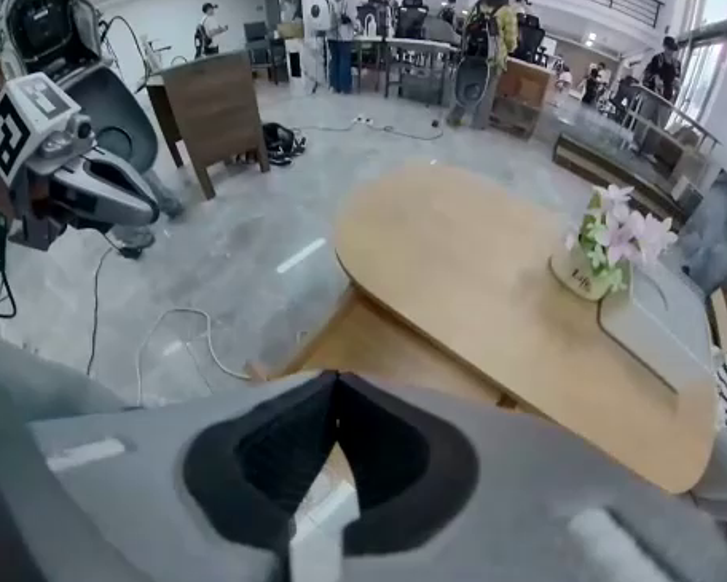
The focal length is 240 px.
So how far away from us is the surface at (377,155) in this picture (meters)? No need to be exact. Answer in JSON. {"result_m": 1.59}
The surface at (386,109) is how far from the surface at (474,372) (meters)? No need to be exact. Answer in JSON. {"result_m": 2.94}
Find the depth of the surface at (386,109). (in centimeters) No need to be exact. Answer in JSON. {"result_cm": 233}
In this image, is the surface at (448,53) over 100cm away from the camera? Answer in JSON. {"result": true}
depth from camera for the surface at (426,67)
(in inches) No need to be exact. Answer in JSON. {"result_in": 92}
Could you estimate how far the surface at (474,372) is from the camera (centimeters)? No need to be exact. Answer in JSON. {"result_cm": 42}
